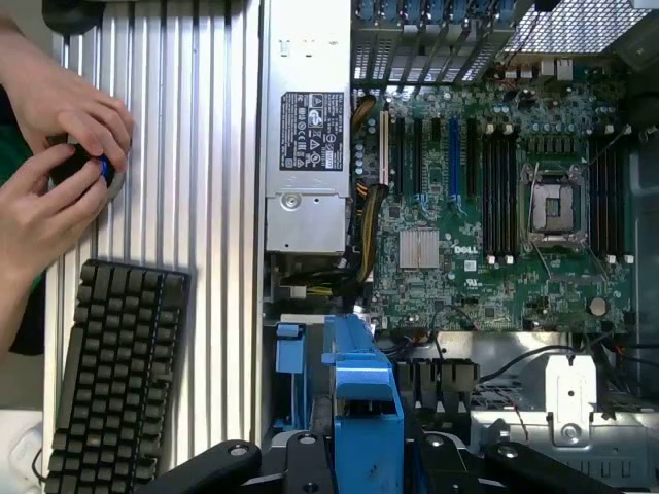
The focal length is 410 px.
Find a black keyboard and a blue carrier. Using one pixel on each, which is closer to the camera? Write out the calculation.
Black keyboard: at (112, 381), depth ≈ 44.8 cm
Blue carrier: at (359, 396), depth ≈ 10.8 cm
Depths: 10.8 < 44.8
Closer to the camera: blue carrier
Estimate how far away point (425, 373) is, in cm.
38.2
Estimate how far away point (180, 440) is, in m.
0.48
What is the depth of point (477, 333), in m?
0.47
